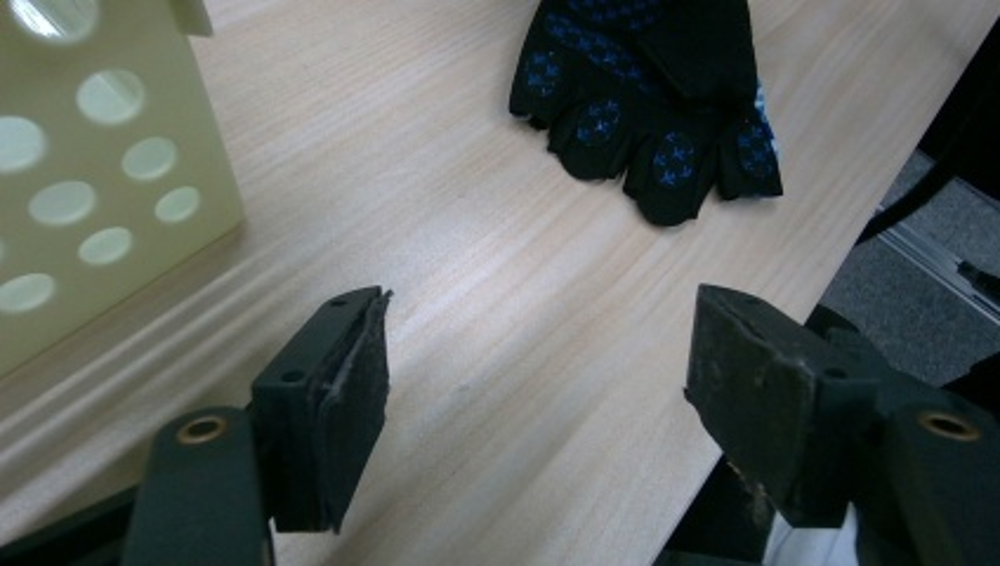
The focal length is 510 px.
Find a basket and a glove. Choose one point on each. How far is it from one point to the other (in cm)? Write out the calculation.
Basket: at (95, 178), depth: about 8.5 cm
Glove: at (659, 107), depth: about 16.9 cm
Difference across the image: about 12.7 cm
Depth difference = 16.9 - 8.5 = 8.4 cm
Total distance = sqrt(difference across the image^2 + depth difference^2) = sqrt(12.7^2 + 8.4^2) = 15.2 cm
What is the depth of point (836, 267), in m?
0.17
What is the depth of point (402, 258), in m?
0.14
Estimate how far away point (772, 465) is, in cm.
7.1
